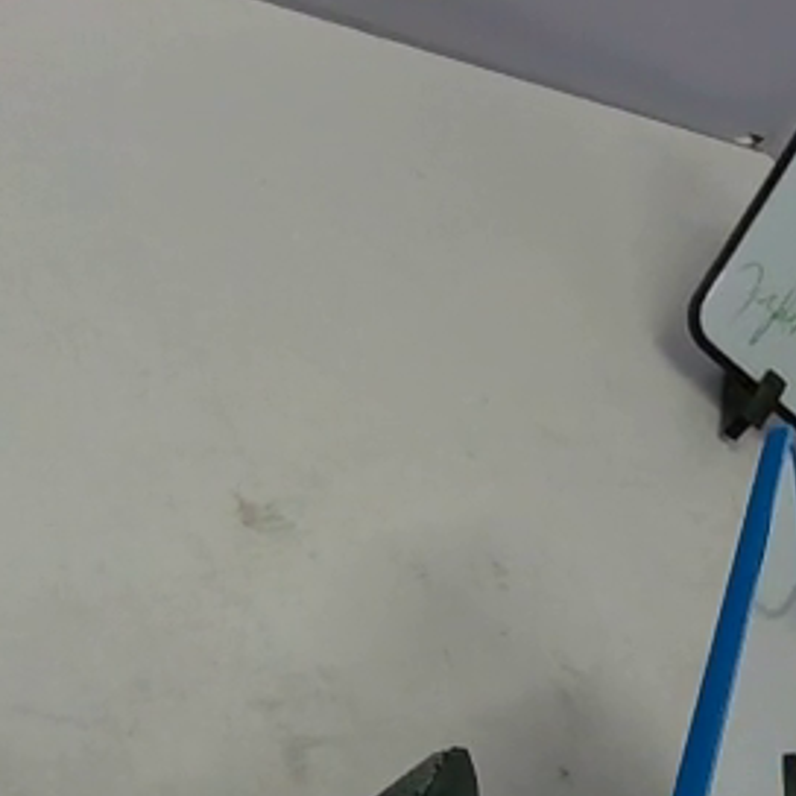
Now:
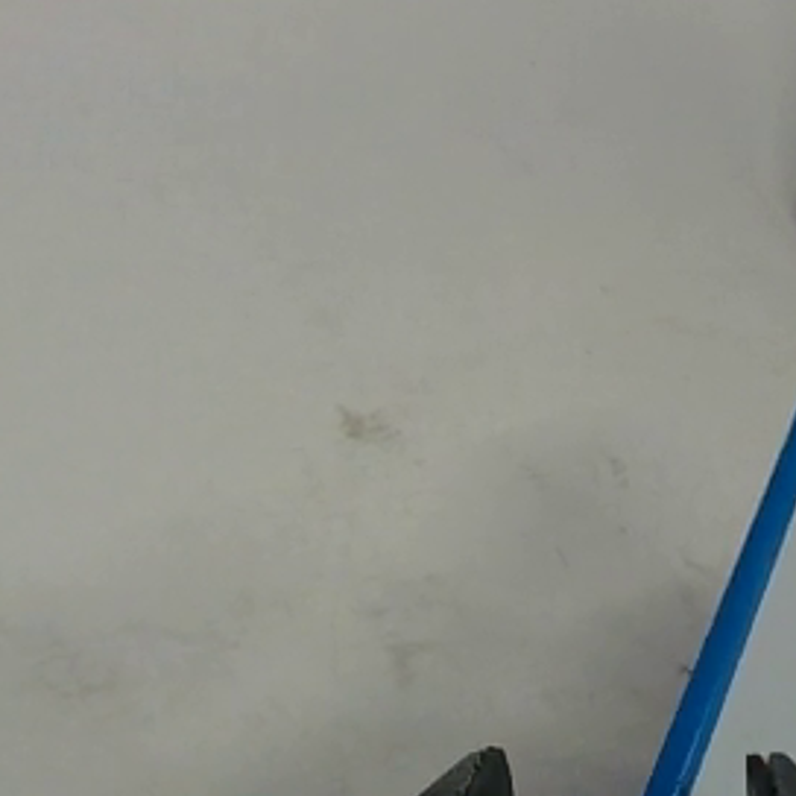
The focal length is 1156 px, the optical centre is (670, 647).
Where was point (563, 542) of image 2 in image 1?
[449, 641]
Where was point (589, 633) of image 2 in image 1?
[474, 732]
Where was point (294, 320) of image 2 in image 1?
[190, 404]
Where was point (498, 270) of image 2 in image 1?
[387, 370]
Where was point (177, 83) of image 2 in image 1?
[75, 155]
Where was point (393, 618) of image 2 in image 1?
[287, 711]
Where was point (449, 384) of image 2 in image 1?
[340, 479]
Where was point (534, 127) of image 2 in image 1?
[419, 235]
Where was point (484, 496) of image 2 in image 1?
[374, 591]
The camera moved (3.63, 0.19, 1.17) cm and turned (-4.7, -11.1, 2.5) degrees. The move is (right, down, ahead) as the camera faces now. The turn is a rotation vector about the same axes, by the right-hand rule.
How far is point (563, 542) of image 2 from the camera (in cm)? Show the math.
In image 1: (449, 641)
Lens distortion: small
Corrected for the turn = (449, 641) rotated by (4.7, 11.1, -2.5) degrees = (673, 551)
Shift in x = 673 - 563 = 110 px
Pixels from centre = 673 - 670 = 3 px
Depth = (focal length × move right - pixels from centre × move ahead) / shift = (1156 × 3.63 - 3 × 1.17) / 110 = (4196.28 - 3.51) / 110 = 4192.77 / 110 = 38.1 cm
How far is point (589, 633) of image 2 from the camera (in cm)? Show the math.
In image 1: (474, 732)
Lens distortion: small
Corrected for the turn = (474, 732) rotated by (4.7, 11.1, -2.5) degrees = (702, 640)
Shift in x = 702 - 589 = 113 px
Pixels from centre = 702 - 670 = 32 px
Depth = (focal length × move right - pixels from centre × move ahead) / shift = (1156 × 3.63 - 32 × 1.17) / 113 = (4196.28 - 37.44) / 113 = 4158.84 / 113 = 36.8 cm
